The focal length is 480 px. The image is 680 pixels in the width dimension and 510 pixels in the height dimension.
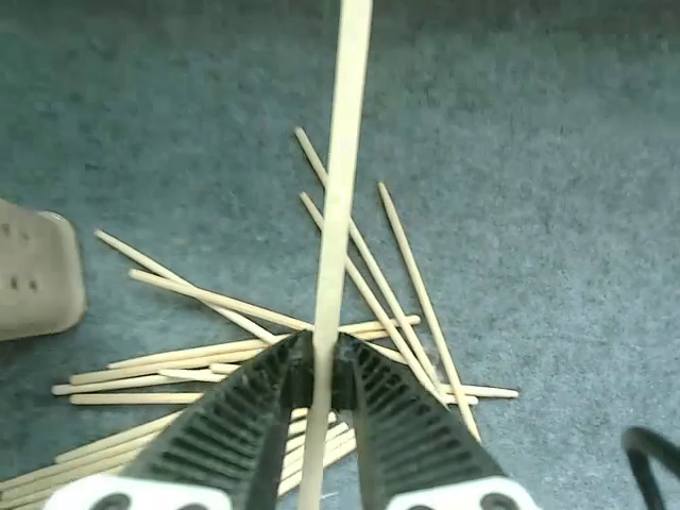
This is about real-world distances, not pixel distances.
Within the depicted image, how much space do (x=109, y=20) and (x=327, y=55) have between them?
0.144m

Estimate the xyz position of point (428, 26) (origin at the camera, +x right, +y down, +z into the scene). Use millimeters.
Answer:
(52, -156, 326)

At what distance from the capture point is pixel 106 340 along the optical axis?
0.295 metres

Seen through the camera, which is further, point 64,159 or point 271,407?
point 64,159

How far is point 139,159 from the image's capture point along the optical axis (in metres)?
0.307

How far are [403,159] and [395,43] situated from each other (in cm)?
8.0

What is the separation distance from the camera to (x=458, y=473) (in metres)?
0.081

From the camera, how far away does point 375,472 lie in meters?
0.082

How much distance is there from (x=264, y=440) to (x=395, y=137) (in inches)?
10.21

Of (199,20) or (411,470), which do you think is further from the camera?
(199,20)

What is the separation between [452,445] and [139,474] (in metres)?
0.054

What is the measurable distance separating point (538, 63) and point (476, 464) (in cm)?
31.5

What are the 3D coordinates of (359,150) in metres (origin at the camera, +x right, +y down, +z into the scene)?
(0.005, -0.070, 0.316)

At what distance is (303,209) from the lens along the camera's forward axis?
31.0 centimetres

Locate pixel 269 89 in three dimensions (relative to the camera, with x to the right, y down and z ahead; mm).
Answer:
(-54, -109, 316)

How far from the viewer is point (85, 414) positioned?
289 mm

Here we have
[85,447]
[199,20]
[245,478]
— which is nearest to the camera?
[245,478]

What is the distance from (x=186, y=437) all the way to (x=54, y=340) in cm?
25.7

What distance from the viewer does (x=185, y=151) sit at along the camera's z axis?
0.309 metres

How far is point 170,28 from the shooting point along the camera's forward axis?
316 mm

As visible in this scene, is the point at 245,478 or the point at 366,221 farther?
the point at 366,221

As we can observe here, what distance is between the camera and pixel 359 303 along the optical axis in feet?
1.001

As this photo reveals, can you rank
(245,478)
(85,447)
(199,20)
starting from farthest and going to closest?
(199,20)
(85,447)
(245,478)
